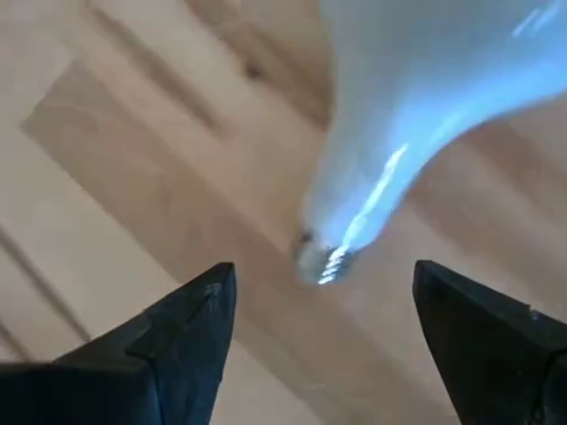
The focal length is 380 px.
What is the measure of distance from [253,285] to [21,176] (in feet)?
0.430

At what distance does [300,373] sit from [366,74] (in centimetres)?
14.0

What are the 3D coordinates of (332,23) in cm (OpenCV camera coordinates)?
(2.2, -8.4, 16.8)

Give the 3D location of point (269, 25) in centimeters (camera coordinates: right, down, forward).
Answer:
(-0.6, -8.5, 17.3)

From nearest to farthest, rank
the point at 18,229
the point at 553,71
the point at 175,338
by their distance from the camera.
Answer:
the point at 175,338 < the point at 553,71 < the point at 18,229

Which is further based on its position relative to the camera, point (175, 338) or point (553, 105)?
point (553, 105)

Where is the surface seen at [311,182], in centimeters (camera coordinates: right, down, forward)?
(1.3, -1.4, 17.4)

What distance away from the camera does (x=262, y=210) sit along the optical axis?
0.179 metres

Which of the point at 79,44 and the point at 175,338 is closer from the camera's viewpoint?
the point at 175,338

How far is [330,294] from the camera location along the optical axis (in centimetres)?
17.6

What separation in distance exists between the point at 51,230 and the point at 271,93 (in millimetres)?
131

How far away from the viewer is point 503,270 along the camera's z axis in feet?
0.536

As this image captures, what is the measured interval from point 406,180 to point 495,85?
0.053 m

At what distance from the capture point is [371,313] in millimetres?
174

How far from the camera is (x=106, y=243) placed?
19.2 centimetres

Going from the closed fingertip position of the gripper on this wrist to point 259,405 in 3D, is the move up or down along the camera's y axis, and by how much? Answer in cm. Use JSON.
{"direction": "down", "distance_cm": 7.5}

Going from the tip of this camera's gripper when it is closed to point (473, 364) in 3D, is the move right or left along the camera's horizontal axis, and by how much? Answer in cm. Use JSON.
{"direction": "right", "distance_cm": 2.7}

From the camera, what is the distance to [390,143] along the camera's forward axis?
6.42 inches

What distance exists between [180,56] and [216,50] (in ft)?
0.059

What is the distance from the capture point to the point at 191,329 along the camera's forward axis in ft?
0.231

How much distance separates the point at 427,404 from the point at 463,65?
0.151 metres

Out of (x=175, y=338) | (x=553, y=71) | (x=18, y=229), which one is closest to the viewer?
(x=175, y=338)

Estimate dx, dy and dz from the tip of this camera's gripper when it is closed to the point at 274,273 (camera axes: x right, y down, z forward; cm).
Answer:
(-1.8, 1.0, 7.1)

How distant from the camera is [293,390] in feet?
0.597

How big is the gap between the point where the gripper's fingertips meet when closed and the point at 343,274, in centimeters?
6.8

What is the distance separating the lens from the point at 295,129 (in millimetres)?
174
